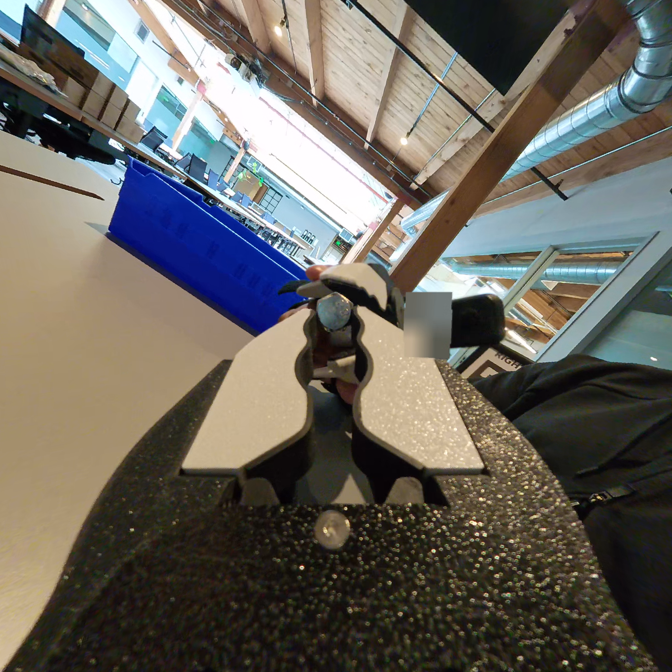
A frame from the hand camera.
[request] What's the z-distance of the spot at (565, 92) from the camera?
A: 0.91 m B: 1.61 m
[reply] B
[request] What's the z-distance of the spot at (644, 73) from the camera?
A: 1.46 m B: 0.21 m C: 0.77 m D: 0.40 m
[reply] A
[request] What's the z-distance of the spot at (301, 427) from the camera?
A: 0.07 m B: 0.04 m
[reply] A
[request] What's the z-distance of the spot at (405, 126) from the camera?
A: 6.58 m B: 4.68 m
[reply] B
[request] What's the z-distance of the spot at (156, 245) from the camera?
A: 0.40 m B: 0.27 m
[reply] A
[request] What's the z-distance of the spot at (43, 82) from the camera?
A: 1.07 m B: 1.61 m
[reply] B
